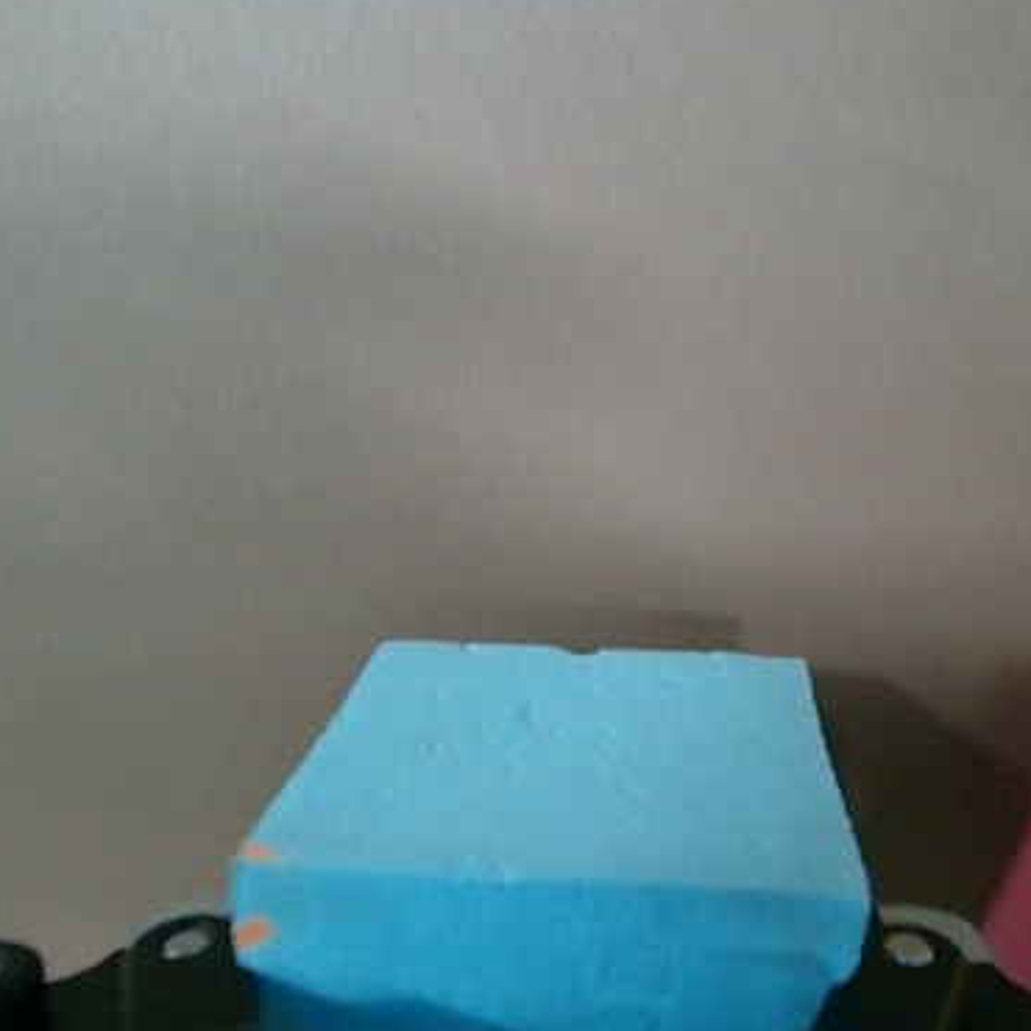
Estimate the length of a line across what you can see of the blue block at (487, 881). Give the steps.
True size ≈ 6.0 cm
Opposite edges: (235, 881), (865, 881)
Size in the image = 865 - 235 = 630 px
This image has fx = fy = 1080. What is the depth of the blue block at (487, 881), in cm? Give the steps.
Distance from the camera = focal length * true size / size in the image = 1080 * 6.0 / 630 = 10.3 cm
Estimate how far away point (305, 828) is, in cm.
10.7
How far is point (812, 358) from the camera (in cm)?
17.0
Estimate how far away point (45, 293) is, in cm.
17.6
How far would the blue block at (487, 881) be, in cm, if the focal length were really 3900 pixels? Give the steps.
Distance from the camera = focal length * true size / size in the image = 3900 * 6.0 / 630 = 37.1 cm
